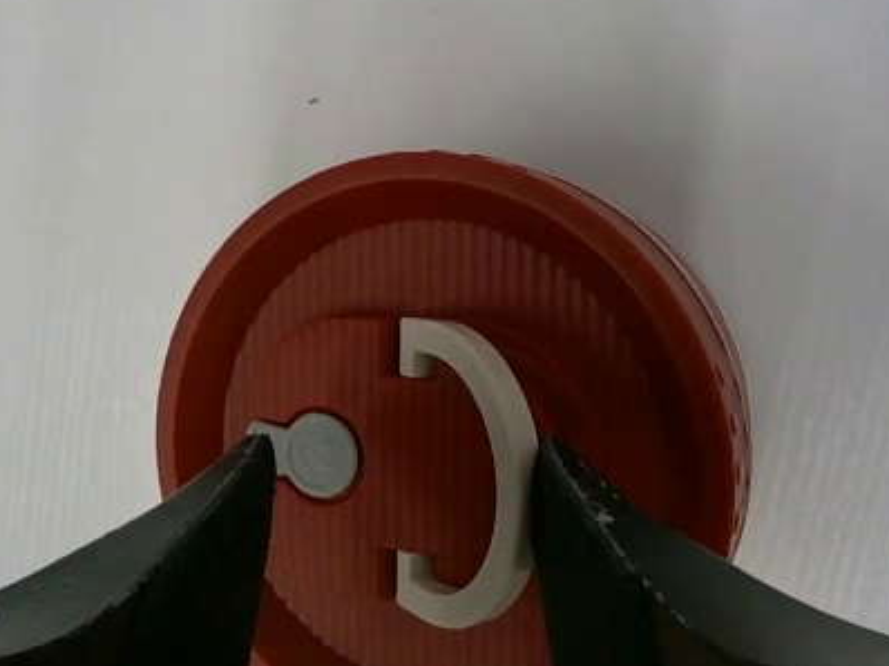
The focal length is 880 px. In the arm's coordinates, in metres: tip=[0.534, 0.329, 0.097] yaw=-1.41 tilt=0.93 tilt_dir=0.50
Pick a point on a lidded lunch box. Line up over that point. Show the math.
Lidded lunch box: pixel (599, 302)
Going straight down, the gripper lands at: (412, 445)
Gap right in the image ≈ 0.031 m
Gap up in the image ≈ 0.025 m
Image right, in the arm's axes = (cos(yaw), sin(yaw)) = (cos(-1.41), sin(-1.41)) = (0.160, -0.987)
Image up, in the arm's axes = (-sin(yaw), cos(yaw)) = (0.987, 0.160)
Move = gap right · image right + gap up · image up = 0.031 · (0.160, -0.987) + 0.025 · (0.987, 0.160) = (0.030, -0.027) m
Goal = tip + move = (0.534, 0.329) + (0.030, -0.027) = (0.564, 0.302) m
Distance to move = √(0.030² + (-0.027)²) = 0.040 m
Lined up already (within 0.02 m)? 0.040 ≥ 0.02, so no
